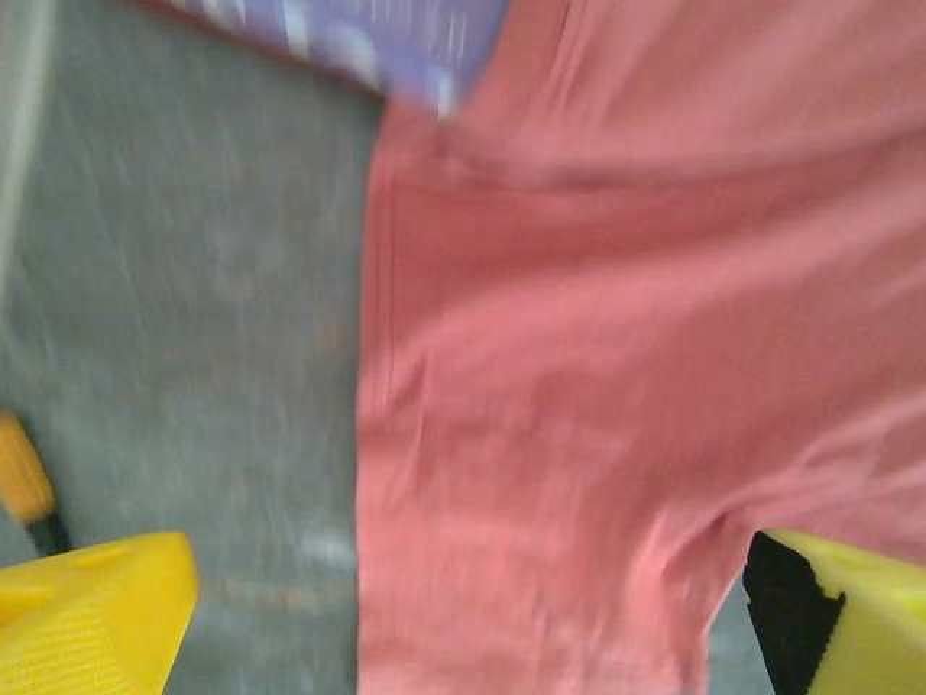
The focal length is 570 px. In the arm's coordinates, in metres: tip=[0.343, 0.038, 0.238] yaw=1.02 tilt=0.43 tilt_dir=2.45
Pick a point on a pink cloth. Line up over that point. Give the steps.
Pink cloth: at (644, 319)
Where the gripper would land: (442, 405)
Offset right in the picture ≈ 0.108 m
Offset up in the picture ≈ 0.045 m
Picture right, in the arm's axes = (cos(yaw), sin(yaw)) = (cos(1.02), sin(1.02)) = (0.523, 0.852)
Picture up, in the arm's axes = (-sin(yaw), cos(yaw)) = (-0.852, 0.523)
Move = offset right × picture right + offset up × picture up = 0.108 × (0.523, 0.852) + 0.045 × (-0.852, 0.523) = (0.018, 0.116) m
Goal = tip + move = (0.343, 0.038) + (0.018, 0.116) = (0.361, 0.154) m
Length of the move = √(0.018² + 0.116²) = 0.117 m
Lined up already (within 0.02 m)? 0.117 ≥ 0.02, so no
